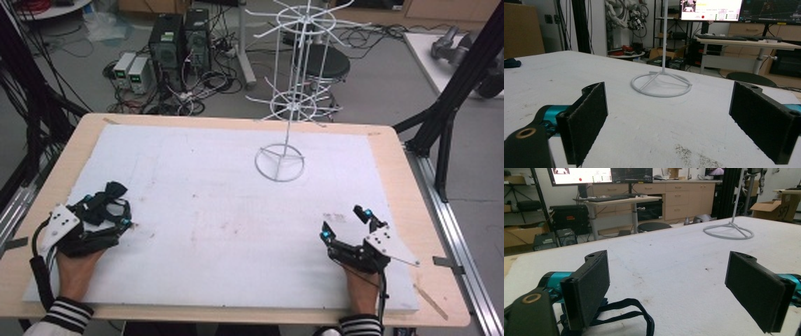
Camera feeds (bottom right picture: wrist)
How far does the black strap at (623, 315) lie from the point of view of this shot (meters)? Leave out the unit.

0.17

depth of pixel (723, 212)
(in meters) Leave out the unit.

1.88

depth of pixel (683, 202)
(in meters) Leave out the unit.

3.14

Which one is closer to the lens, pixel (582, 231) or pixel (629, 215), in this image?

pixel (629, 215)

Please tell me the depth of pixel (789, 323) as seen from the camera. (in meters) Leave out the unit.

0.16

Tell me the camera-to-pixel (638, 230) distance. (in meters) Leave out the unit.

1.37

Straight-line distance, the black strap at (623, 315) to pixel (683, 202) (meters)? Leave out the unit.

3.24

